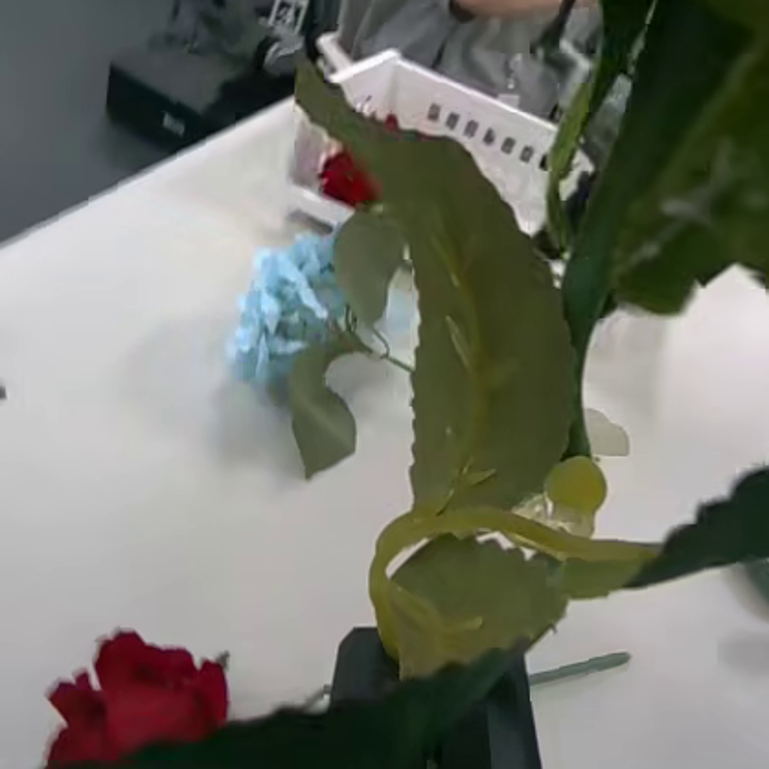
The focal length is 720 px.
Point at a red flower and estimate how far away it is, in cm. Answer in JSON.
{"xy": [137, 696], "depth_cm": 27.3}
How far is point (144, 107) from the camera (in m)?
2.213
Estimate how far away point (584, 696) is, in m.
0.409
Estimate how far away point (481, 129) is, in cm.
87.2
